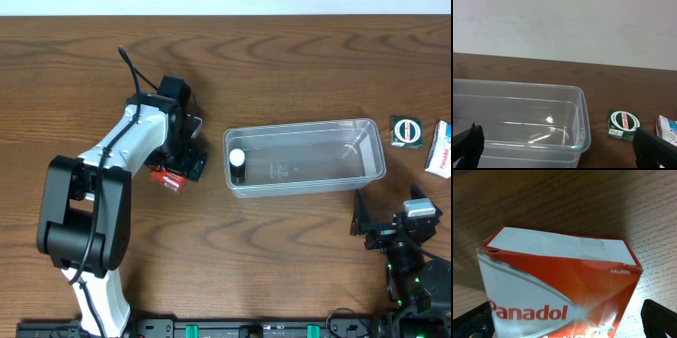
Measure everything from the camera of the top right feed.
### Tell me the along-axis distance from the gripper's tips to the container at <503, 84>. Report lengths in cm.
17.3

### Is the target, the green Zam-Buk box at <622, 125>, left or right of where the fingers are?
right

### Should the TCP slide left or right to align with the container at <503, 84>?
left

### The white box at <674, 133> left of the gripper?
No

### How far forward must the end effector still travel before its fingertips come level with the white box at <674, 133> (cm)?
14.0

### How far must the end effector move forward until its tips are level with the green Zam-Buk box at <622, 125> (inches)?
6.4

